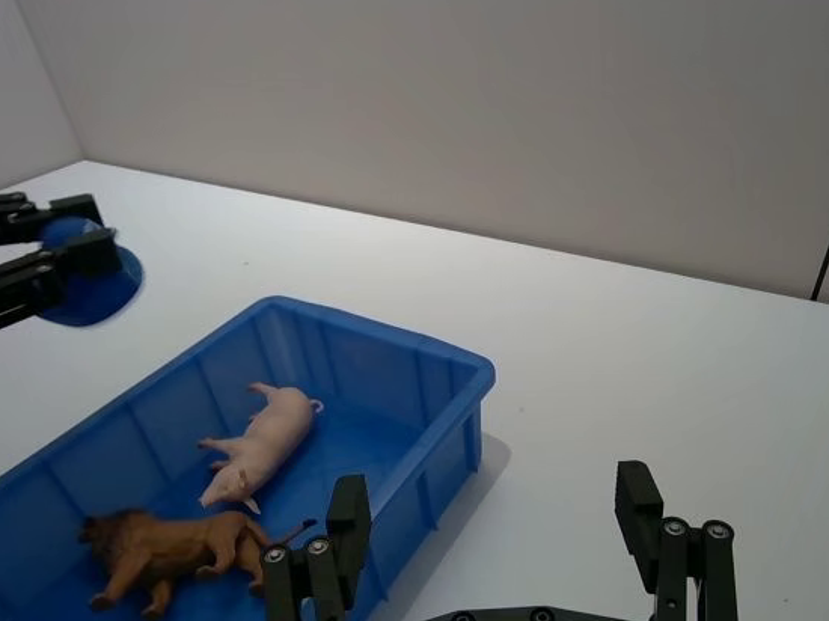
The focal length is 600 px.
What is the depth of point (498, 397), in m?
0.421
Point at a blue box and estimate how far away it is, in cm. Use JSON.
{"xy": [403, 392], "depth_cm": 38.3}
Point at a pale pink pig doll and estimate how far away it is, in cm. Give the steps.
Location: (275, 431)
Edge pixels: (215, 502), (282, 388)
Size in pixels = sqrt((282 - 215)**2 + (502 - 388)**2) = 132 px
Actual size ~ 8.2 cm
Distance = focal length * actual size / size in pixels = 600 * 8.2 / 132 = 37.3 cm
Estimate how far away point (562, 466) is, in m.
0.368
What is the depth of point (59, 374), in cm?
46.3
